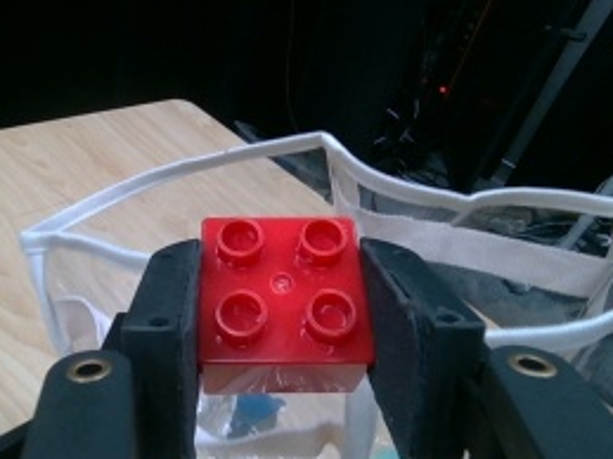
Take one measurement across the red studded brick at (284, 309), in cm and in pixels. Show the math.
Physical size ≈ 3.8 cm
Opposite edges: (282, 216), (286, 391)
Apparent size = √((286 − 282)² + (391 − 216)²) = 175 px
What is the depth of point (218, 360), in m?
0.09
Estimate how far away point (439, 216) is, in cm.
29.9
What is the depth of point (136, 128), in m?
0.63
